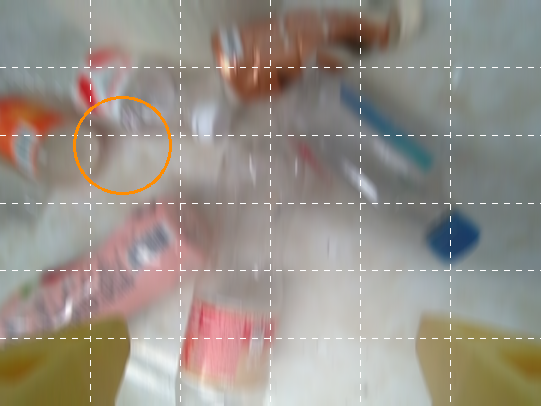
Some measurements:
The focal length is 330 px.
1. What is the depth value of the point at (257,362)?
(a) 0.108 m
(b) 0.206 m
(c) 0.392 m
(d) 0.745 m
(b)
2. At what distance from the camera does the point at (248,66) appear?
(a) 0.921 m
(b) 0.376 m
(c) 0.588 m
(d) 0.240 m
(d)
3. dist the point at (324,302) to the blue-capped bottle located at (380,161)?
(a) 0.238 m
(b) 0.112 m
(b)
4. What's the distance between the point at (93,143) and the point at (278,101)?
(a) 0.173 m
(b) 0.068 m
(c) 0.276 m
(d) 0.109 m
(a)
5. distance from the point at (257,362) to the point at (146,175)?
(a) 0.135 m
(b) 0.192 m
(b)
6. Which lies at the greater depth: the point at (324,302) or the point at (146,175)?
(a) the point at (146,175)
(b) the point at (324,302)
(a)
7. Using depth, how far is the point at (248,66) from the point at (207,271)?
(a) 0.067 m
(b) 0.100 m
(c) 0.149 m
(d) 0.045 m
(c)
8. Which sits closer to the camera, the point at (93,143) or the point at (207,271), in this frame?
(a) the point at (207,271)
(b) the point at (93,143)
(a)
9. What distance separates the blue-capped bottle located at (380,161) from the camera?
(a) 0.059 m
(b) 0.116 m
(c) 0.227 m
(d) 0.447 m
(c)
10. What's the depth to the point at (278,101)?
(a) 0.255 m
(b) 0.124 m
(a)
